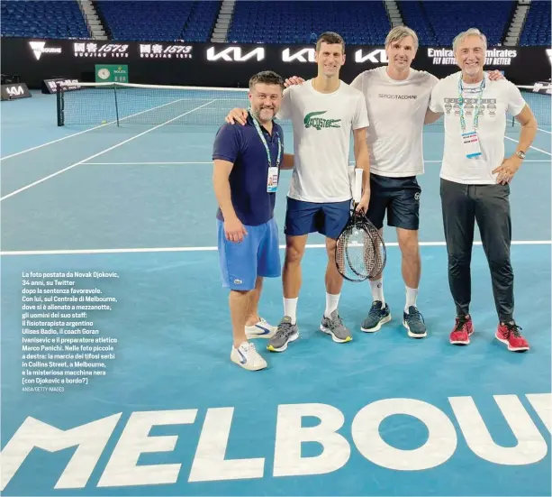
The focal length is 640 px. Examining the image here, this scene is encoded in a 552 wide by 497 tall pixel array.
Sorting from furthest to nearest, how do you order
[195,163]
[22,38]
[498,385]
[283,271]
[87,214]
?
[22,38], [195,163], [87,214], [283,271], [498,385]

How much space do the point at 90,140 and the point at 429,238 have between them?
923 cm

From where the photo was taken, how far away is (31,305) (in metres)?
5.19

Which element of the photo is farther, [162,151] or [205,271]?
[162,151]

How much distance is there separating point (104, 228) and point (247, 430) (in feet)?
14.3

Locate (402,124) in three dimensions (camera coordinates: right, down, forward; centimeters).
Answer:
(91, -89, 454)

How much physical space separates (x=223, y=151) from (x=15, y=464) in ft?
6.81

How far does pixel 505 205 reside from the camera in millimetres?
4320

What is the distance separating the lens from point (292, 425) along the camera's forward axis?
11.5 ft

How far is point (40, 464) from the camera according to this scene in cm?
320

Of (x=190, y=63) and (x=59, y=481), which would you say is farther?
(x=190, y=63)

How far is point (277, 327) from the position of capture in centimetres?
466

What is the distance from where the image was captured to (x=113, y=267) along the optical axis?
599cm

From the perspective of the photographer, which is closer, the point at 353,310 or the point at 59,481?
the point at 59,481

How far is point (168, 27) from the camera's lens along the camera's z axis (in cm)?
3241

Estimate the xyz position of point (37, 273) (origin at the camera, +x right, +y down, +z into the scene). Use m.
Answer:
(-2.19, 0.23, 5.84)

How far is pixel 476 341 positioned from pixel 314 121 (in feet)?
6.39

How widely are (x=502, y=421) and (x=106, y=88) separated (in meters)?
28.9

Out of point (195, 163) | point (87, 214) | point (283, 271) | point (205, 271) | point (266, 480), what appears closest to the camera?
point (266, 480)

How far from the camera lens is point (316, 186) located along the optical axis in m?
4.43

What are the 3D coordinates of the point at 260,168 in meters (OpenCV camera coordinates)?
(-0.10, -0.51, 4.08)

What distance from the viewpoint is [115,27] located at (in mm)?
32594

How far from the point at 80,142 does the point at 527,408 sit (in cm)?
1180
